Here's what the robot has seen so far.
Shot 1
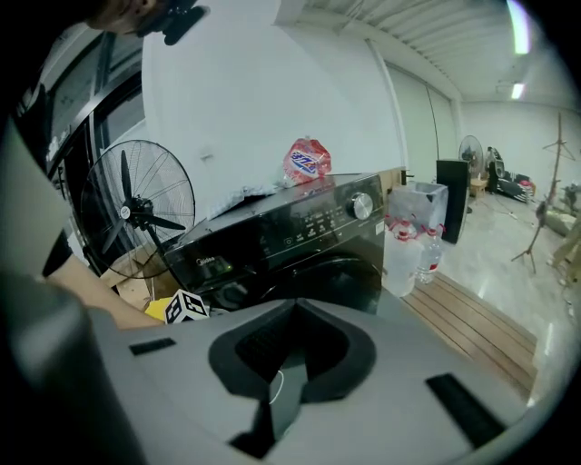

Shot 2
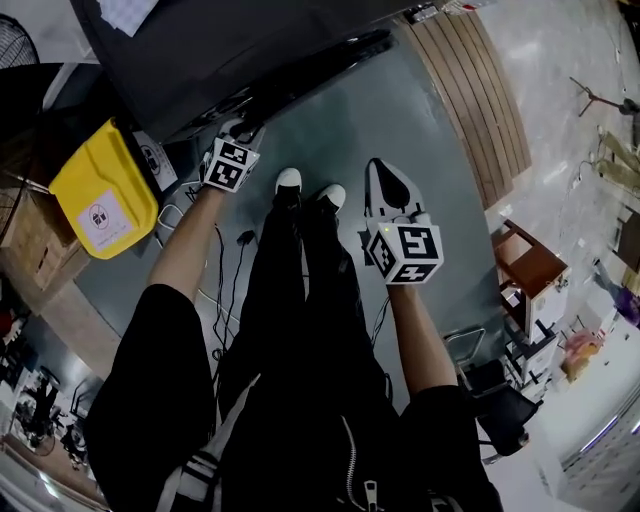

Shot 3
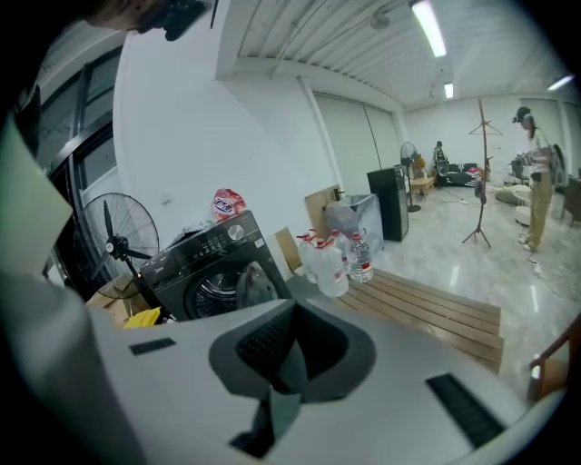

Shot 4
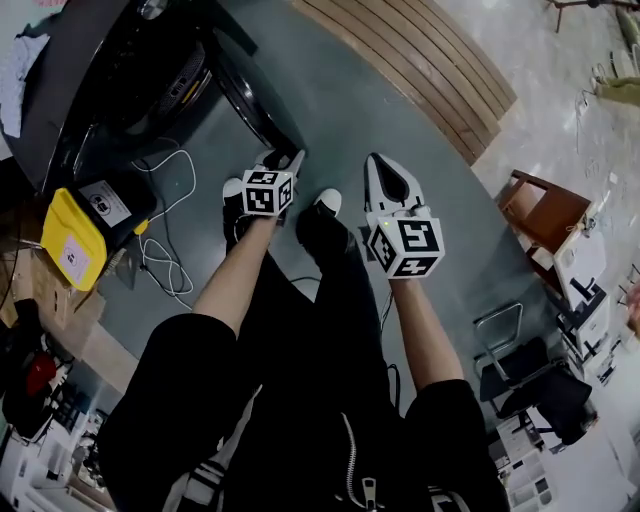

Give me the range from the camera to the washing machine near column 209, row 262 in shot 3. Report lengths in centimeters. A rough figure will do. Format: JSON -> {"estimate_cm": 54}
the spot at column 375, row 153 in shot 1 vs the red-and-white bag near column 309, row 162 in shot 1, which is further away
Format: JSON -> {"estimate": "spot at column 375, row 153 in shot 1"}
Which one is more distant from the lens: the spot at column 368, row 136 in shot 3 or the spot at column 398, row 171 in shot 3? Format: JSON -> {"estimate": "spot at column 368, row 136 in shot 3"}
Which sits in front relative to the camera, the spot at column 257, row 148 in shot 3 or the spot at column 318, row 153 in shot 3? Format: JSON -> {"estimate": "spot at column 257, row 148 in shot 3"}
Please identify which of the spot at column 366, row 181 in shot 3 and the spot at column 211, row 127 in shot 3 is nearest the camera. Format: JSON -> {"estimate": "spot at column 211, row 127 in shot 3"}
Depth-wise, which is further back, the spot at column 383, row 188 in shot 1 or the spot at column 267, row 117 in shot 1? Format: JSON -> {"estimate": "spot at column 383, row 188 in shot 1"}
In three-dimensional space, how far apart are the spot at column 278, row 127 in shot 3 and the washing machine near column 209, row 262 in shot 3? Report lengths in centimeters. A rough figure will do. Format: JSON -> {"estimate_cm": 161}
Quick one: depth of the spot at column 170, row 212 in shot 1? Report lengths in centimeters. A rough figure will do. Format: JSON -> {"estimate_cm": 62}
